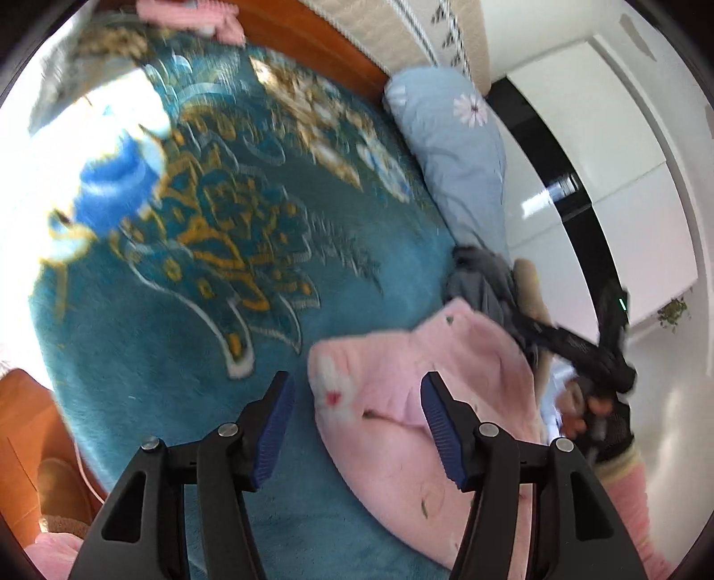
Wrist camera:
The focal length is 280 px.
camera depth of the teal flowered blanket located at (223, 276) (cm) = 13.4
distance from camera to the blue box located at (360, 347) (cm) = Not found.
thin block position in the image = Not visible.
